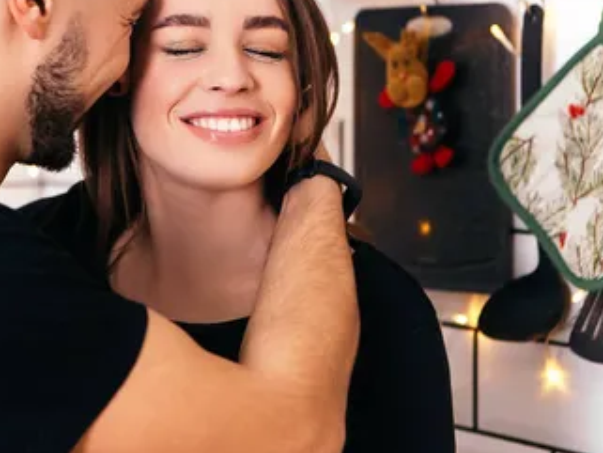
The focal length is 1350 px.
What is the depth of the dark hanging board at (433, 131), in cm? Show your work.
Opposite edges: (433, 5), (433, 289)
True size ~ 31.6 cm
Size in the image = 289 - 5 = 284 px
Depth = focal length * true size / size in the image = 1350 * 31.6 / 284 = 150.2 cm
